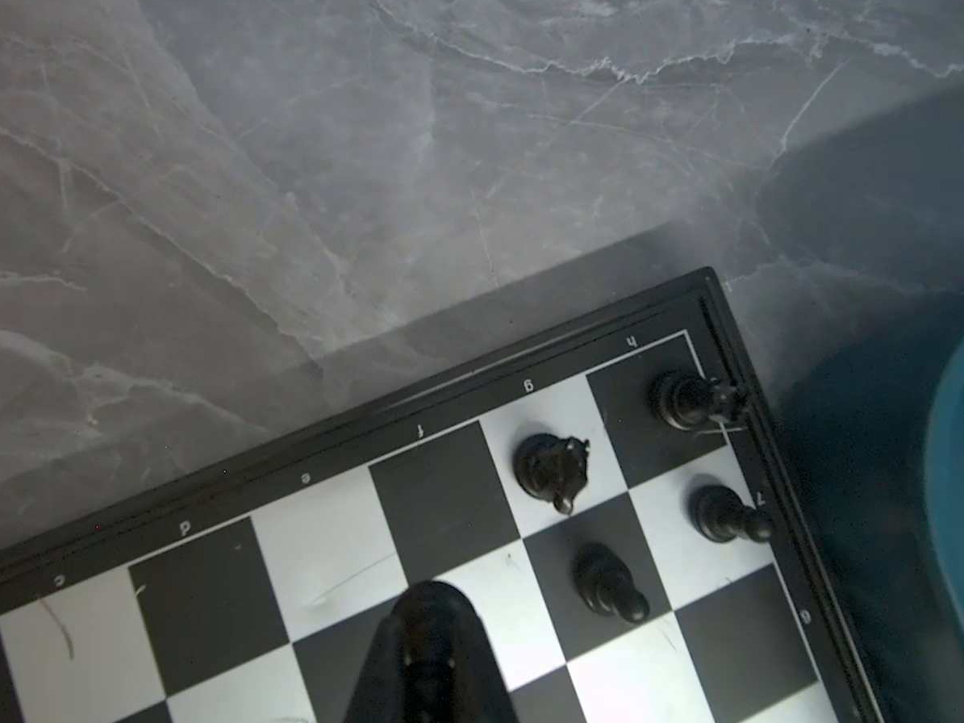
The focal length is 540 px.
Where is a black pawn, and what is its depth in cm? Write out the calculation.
Pixel: (603, 577)
Opposite edges: (584, 547), (628, 622)
Span in pixels = √((628 - 584)² + (622 - 547)²) = 87 px
Actual span ≈ 2.5 cm
Distance from the camera = focal length × actual span / span in pixels = 540 × 2.5 / 87 = 15.5 cm
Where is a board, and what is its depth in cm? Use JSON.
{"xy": [118, 678], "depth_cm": 14.9}
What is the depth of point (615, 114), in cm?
20.0
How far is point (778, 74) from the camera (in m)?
0.207
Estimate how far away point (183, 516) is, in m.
0.155
